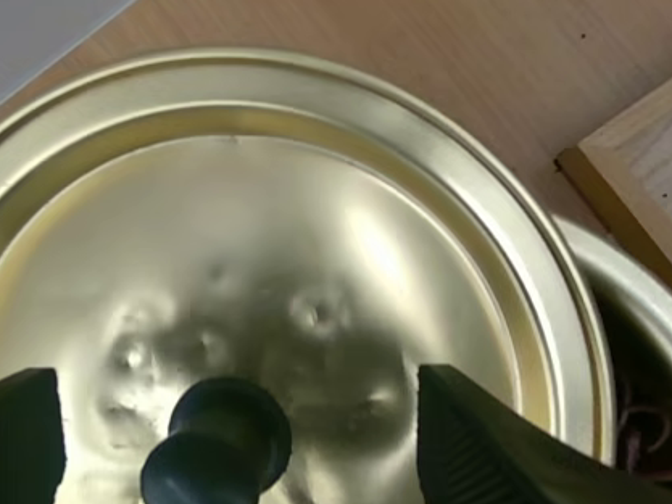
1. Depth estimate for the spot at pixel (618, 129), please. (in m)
~0.201 meters
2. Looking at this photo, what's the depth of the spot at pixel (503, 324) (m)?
~0.141 meters
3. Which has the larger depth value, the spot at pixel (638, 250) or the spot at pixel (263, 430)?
the spot at pixel (638, 250)
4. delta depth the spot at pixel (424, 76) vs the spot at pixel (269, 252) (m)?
~0.089 meters
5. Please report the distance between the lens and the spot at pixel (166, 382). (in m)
~0.144 meters
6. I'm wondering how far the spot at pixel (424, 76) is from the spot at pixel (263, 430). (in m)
~0.151 meters
